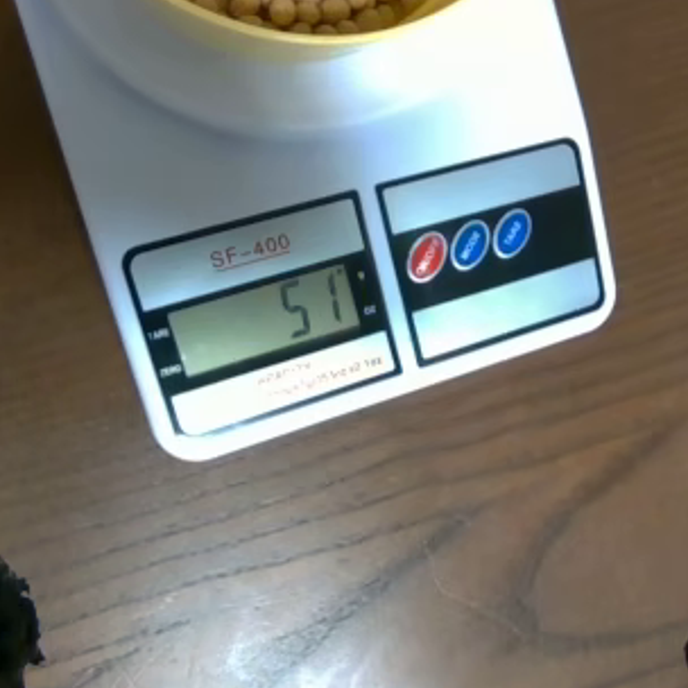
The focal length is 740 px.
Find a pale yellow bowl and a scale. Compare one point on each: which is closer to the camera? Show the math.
Pale yellow bowl: pixel (222, 32), depth ≈ 14.7 cm
Scale: pixel (345, 211), depth ≈ 20.9 cm
Compare the depths: 14.7 < 20.9
Closer to the camera: pale yellow bowl
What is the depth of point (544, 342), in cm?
23.4
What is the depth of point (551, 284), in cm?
23.2
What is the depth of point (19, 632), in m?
0.099
